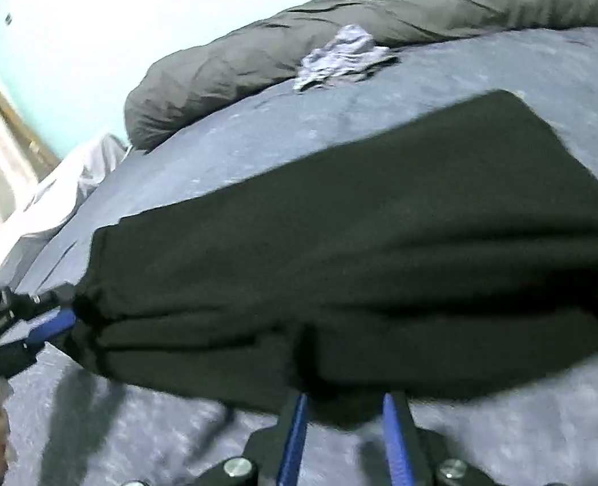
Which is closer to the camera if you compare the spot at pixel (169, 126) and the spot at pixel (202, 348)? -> the spot at pixel (202, 348)
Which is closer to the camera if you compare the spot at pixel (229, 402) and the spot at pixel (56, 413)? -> the spot at pixel (229, 402)
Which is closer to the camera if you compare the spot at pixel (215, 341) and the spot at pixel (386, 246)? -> the spot at pixel (386, 246)
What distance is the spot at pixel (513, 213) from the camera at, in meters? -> 0.117 m
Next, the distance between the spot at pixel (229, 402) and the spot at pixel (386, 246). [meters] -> 0.126 m
